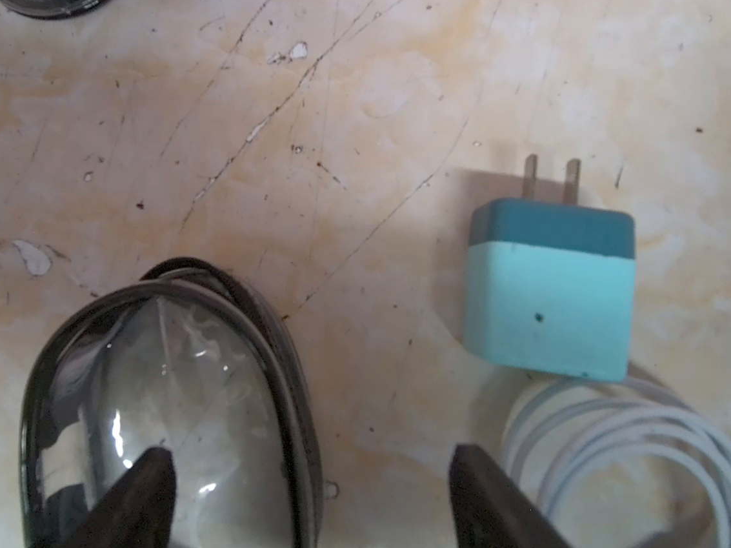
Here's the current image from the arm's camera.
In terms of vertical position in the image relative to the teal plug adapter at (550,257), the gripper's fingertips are further down.
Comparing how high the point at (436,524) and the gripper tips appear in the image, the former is lower.
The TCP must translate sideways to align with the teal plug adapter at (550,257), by 7 centimetres to the right.
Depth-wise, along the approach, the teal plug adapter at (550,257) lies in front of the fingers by 4 centimetres.
